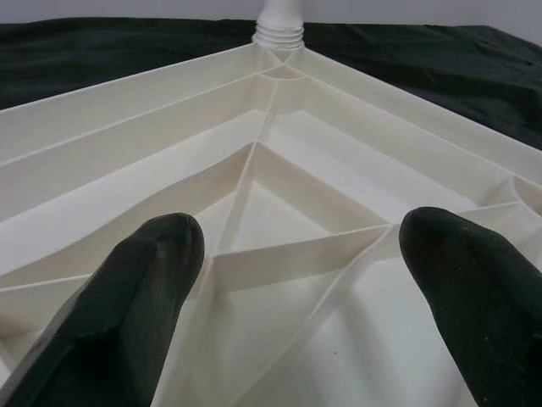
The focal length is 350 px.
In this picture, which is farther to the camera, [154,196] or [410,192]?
[410,192]

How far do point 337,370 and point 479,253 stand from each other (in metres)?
0.10

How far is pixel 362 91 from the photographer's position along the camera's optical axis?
1.043 ft

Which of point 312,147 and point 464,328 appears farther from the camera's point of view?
point 312,147

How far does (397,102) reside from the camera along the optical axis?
0.31m

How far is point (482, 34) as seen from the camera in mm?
663

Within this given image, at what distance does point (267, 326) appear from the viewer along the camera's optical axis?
153 millimetres

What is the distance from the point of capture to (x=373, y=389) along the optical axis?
0.14 meters

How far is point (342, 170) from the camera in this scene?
0.26 m

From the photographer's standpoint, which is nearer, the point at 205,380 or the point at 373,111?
the point at 205,380

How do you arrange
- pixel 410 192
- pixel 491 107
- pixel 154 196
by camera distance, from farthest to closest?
pixel 491 107, pixel 410 192, pixel 154 196

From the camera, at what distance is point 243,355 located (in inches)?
5.58

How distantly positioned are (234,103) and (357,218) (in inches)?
5.63

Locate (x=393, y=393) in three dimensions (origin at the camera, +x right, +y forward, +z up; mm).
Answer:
(48, 139, -78)

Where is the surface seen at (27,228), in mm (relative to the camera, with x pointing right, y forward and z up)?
(-125, 170, -12)

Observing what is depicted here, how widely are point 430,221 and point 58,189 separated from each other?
0.639ft

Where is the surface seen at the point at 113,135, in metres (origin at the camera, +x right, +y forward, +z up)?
(-0.101, 0.210, 0.043)

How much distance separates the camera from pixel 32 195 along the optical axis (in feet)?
0.60

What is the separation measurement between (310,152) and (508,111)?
29.7cm

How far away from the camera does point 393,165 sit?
10.67 inches

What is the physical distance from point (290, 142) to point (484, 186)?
0.487 feet

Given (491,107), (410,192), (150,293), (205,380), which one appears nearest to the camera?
(150,293)

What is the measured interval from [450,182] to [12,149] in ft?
0.96
